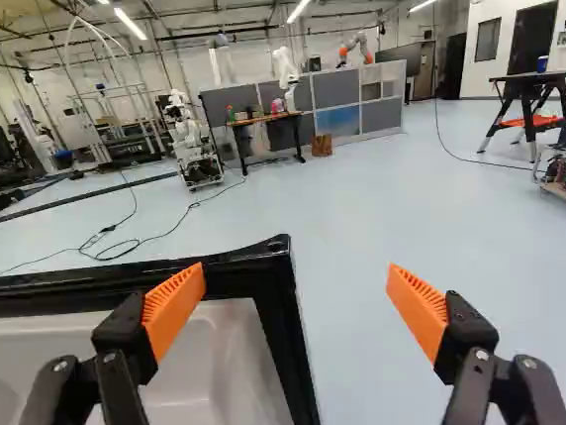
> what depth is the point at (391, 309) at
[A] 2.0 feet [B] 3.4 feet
B
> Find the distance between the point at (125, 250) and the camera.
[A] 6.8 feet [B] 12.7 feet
A
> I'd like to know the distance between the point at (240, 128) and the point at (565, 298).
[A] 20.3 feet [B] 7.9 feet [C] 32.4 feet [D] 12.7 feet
D
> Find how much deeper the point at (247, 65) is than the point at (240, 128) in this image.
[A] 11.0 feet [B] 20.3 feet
A
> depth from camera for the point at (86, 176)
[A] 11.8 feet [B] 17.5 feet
B
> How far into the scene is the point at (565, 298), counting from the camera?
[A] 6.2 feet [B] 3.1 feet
B
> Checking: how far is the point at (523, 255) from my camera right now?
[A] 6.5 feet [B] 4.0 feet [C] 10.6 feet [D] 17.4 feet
B
